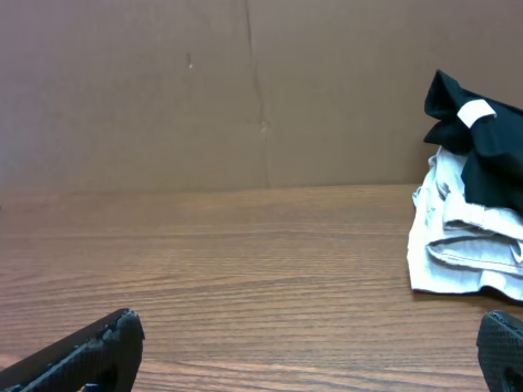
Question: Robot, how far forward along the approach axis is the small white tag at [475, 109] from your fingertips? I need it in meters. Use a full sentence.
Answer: To be level with the small white tag at [475, 109], the gripper must still advance 0.300 meters.

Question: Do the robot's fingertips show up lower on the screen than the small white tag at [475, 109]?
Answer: Yes.

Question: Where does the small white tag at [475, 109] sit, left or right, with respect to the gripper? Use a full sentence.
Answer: Aligning the TCP with the small white tag at [475, 109] requires a shift to the right.

